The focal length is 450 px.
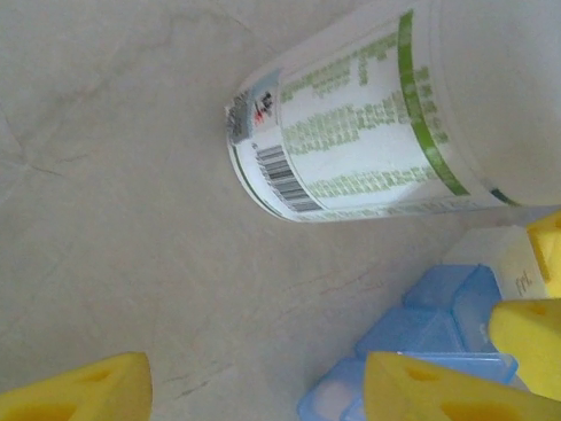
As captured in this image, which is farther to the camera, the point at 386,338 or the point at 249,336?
the point at 386,338

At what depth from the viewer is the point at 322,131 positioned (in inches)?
3.77

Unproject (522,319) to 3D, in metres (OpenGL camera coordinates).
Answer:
(0.075, -0.034, -0.144)

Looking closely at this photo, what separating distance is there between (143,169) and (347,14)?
0.321 ft

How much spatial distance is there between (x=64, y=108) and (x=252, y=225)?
59 mm

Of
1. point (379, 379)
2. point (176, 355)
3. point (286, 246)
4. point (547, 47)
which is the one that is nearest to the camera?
point (547, 47)

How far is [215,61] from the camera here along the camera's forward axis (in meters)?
0.13

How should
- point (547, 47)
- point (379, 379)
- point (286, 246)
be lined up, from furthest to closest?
point (286, 246), point (379, 379), point (547, 47)

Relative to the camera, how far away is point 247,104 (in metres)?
0.12

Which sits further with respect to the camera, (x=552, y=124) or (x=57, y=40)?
(x=57, y=40)

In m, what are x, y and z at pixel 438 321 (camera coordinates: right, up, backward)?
(0.051, -0.036, -0.149)

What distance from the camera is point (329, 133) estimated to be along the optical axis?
94 millimetres

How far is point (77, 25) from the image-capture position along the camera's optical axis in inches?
4.17

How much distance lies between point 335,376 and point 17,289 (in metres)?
0.10

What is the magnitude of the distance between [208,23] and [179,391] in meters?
0.10

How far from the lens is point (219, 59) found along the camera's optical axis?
0.13 meters

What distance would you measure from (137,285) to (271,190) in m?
0.04

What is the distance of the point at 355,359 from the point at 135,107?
10.4cm

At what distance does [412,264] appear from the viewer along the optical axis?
175 mm

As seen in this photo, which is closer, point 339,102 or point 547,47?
point 547,47

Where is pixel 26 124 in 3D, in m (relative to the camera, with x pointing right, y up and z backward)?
(-0.057, 0.019, -0.098)

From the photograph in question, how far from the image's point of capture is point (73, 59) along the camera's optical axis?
10.5 centimetres

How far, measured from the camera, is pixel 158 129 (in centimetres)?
11.7
